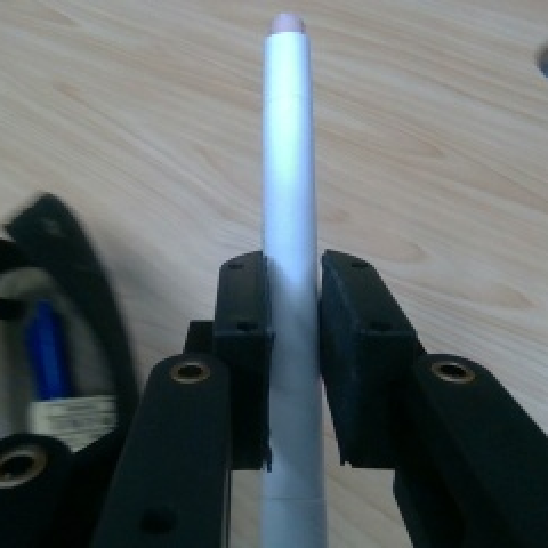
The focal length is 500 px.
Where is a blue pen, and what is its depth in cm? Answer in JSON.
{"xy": [44, 329], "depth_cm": 23.3}
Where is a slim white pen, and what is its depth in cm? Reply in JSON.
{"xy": [293, 494], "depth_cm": 8.4}
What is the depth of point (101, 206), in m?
0.274
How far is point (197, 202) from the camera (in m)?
0.268
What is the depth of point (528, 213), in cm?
24.3
